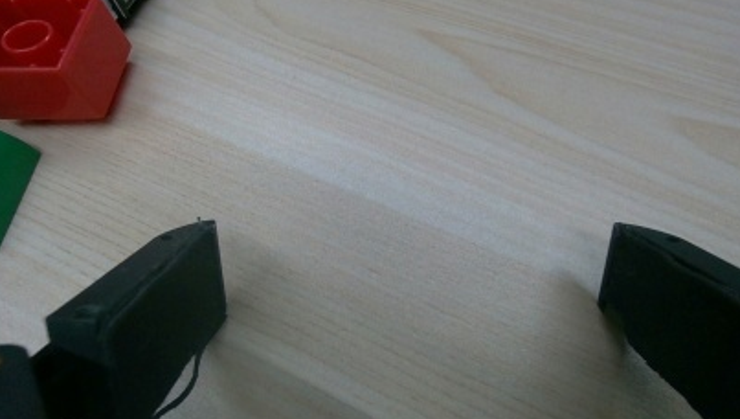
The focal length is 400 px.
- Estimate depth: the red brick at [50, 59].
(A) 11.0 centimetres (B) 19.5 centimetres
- A
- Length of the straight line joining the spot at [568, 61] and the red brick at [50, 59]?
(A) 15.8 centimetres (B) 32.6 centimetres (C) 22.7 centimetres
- A
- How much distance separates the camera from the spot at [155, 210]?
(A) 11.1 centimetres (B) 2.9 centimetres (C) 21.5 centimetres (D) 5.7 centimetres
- A
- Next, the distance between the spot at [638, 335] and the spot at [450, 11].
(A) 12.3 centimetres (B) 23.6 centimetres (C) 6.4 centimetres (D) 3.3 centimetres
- A
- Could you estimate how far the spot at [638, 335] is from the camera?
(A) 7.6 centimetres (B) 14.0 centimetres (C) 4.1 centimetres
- A
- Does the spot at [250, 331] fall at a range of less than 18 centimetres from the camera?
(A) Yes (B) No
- A
